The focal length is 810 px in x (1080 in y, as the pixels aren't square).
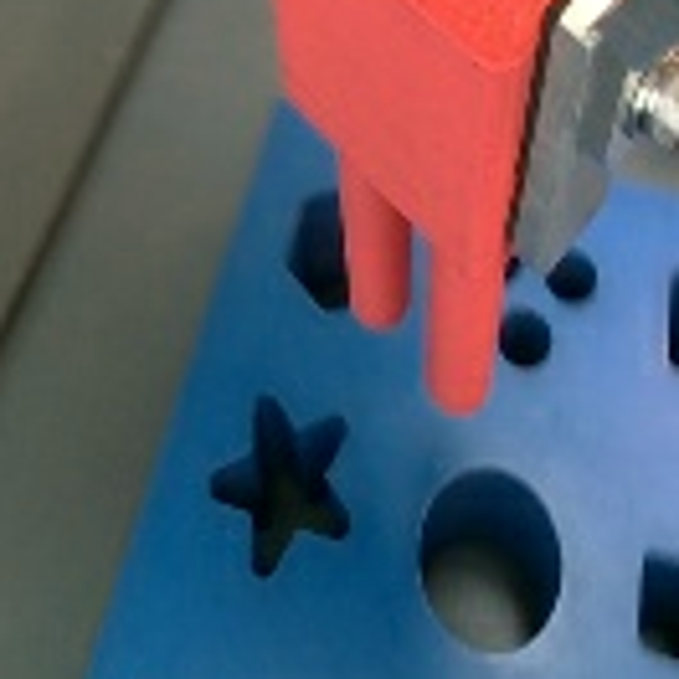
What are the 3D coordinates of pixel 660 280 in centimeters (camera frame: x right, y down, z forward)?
(11.3, -1.6, 27.7)

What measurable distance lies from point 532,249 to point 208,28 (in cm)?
30.8

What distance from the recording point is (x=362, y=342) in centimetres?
27.4

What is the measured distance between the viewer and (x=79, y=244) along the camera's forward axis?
0.36m

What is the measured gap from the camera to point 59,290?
0.35 metres

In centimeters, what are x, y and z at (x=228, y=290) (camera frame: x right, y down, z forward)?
(-3.8, -1.3, 28.5)

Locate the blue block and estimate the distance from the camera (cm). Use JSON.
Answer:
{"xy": [604, 650], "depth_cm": 23.2}

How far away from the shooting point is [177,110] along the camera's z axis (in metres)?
0.38

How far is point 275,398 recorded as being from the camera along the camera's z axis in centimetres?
26.8

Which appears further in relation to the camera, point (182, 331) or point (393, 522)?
point (182, 331)

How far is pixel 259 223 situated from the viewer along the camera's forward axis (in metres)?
0.29

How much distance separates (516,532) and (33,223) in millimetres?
226

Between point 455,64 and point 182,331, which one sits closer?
point 455,64

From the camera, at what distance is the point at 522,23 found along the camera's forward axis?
0.361 feet

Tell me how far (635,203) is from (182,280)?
18.6 cm

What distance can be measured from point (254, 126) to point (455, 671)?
0.22 meters

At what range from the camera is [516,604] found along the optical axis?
0.936ft

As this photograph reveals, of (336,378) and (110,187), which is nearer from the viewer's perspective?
(336,378)
